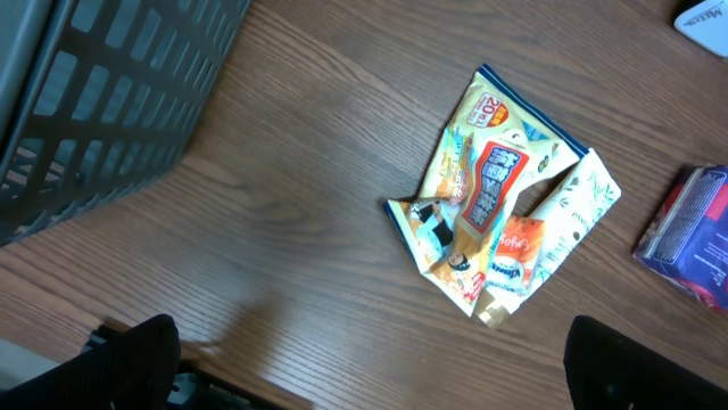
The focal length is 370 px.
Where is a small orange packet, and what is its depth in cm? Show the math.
Pixel: (509, 275)
Endpoints: (505, 290), (528, 218)
Size in the image = √((528 − 505)² + (290 − 218)²) = 76 px
Actual size ≈ 7.5 cm
Distance from the camera = focal length × actual size / size in the image = 370 × 7.5 / 76 = 36.5 cm
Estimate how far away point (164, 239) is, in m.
0.376
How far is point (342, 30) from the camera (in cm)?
36.6
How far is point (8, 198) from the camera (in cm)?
14.5
